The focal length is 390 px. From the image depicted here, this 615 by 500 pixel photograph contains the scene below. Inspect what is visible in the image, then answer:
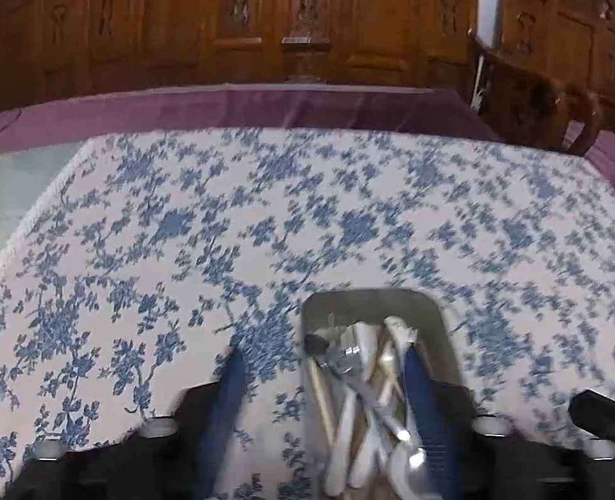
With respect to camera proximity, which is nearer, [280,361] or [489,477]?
[489,477]

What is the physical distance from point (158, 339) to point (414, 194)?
1.284 feet

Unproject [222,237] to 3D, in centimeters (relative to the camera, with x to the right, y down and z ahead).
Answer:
(-10.1, -1.5, 45.1)

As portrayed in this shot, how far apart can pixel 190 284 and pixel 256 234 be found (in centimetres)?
10.6

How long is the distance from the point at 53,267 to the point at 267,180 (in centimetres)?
31.7

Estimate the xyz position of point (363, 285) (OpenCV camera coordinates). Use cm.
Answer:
(5.9, 3.8, 40.4)

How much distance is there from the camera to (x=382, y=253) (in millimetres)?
442

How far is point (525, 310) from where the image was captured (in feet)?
1.253

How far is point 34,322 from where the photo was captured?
1.101 ft

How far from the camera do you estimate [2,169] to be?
22.70 inches

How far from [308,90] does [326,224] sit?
78.5cm

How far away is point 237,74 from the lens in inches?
46.20

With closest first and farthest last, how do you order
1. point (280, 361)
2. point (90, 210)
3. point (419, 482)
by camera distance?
1. point (419, 482)
2. point (280, 361)
3. point (90, 210)

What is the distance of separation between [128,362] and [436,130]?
3.061 ft

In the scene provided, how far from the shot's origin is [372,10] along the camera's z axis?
108.6 cm

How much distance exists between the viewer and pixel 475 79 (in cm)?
114.1

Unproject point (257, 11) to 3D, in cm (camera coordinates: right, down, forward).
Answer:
(-17.1, -78.1, 107.9)

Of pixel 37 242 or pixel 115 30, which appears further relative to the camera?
pixel 115 30

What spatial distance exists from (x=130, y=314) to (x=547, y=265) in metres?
0.505

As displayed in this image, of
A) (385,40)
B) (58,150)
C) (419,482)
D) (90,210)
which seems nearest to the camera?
(419,482)

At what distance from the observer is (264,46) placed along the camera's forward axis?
3.723 ft

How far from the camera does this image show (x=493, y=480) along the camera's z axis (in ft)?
0.200

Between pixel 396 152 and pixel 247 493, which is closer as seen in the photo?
pixel 247 493
